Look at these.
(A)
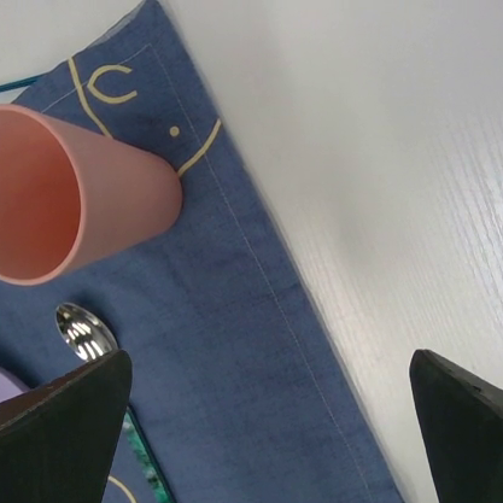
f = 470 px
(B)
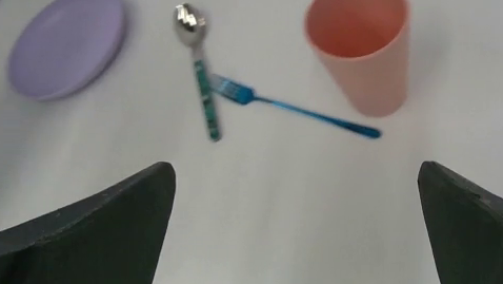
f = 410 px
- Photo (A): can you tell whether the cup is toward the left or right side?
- Left.
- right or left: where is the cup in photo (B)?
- Right.
